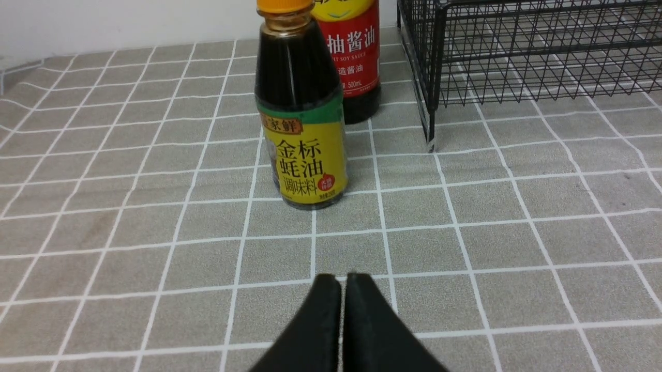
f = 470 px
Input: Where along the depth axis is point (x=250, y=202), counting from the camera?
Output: It's 13.8 inches away.
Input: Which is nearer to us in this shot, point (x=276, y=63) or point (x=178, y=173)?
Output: The closer one is point (x=276, y=63).
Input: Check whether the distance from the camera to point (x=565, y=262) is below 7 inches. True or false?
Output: False.
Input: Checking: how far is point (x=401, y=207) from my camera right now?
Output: Point (x=401, y=207) sits about 13.1 inches away.
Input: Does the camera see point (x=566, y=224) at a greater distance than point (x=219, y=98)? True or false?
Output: False.
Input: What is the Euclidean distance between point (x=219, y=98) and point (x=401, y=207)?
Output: That's roughly 9.4 inches.
